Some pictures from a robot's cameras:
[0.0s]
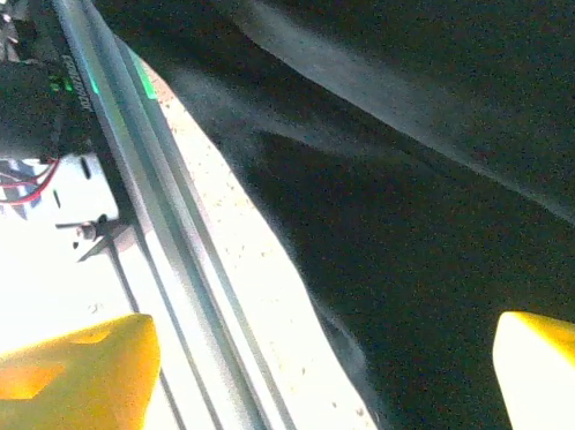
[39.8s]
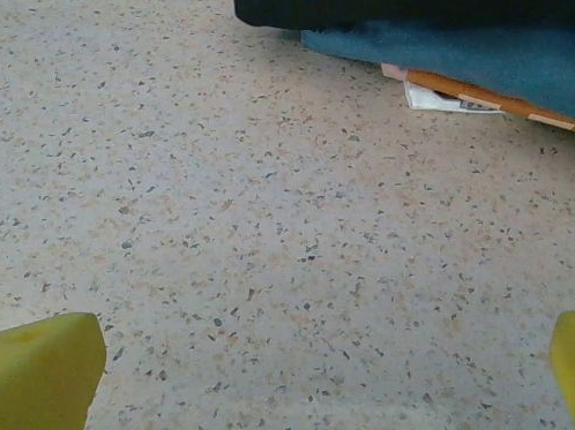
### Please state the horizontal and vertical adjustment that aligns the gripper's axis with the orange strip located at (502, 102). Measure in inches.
3.4 inches right, then 0.2 inches up.

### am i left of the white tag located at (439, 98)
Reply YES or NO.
YES.

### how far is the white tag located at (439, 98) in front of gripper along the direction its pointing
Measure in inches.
Around 6.2 inches.

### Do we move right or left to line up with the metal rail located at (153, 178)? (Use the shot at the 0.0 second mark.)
Left.

